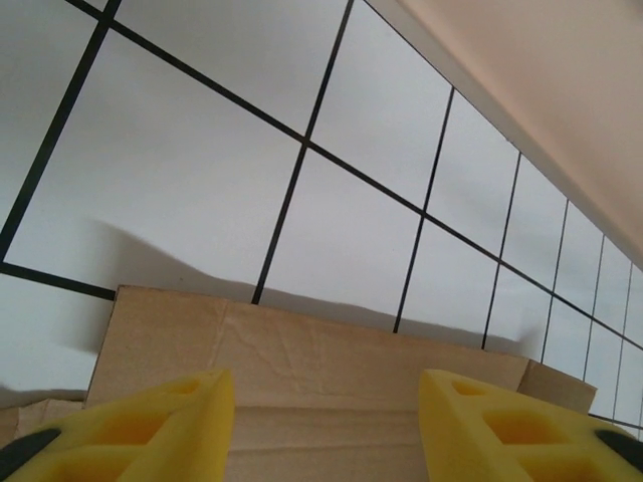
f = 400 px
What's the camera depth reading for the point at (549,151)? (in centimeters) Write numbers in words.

Thirty-seven centimetres

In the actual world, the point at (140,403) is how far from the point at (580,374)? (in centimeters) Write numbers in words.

Forty-seven centimetres

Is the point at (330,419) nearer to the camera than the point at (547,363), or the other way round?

The point at (330,419)

